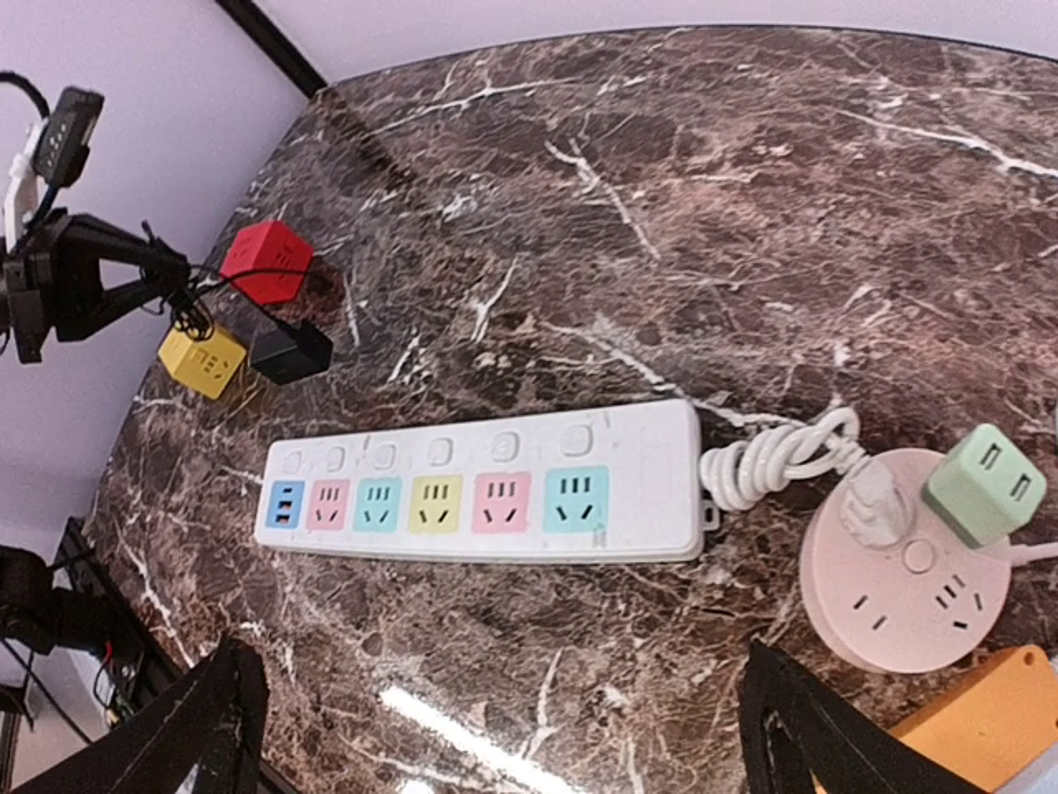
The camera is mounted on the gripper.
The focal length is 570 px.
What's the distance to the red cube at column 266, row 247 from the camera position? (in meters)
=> About 0.475 meters.
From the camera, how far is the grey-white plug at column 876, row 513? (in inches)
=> About 7.6 inches.
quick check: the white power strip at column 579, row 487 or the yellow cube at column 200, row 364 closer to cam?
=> The white power strip.
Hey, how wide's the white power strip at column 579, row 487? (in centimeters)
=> About 7.9 centimeters.
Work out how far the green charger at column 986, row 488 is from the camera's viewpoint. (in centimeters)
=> About 15.7 centimeters.
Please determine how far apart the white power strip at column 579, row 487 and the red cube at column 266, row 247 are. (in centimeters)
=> About 37.2 centimeters.
